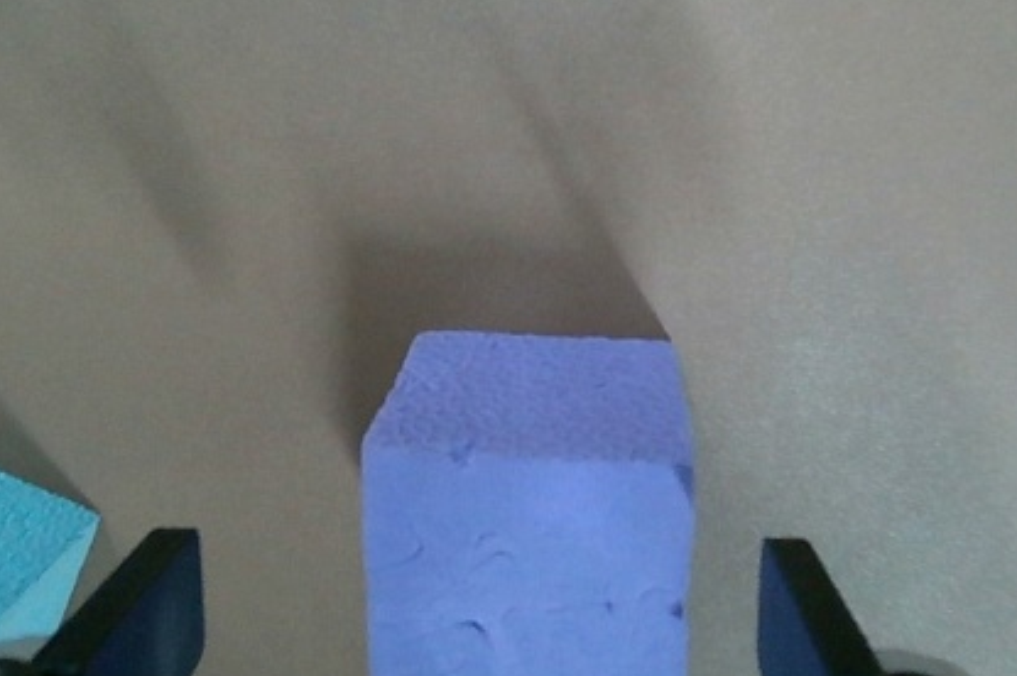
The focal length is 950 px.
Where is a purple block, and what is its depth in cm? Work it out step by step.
Location: (525, 461)
Opposite edges: (364, 530), (690, 545)
Size in pixels = sqrt((690 - 364)^2 + (545 - 530)^2) = 326 px
True size: about 5.8 cm
Depth = focal length * true size / size in pixels = 950 * 5.8 / 326 = 16.9 cm
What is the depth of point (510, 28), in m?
0.205
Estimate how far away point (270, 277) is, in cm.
22.2
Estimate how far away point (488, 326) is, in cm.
22.1
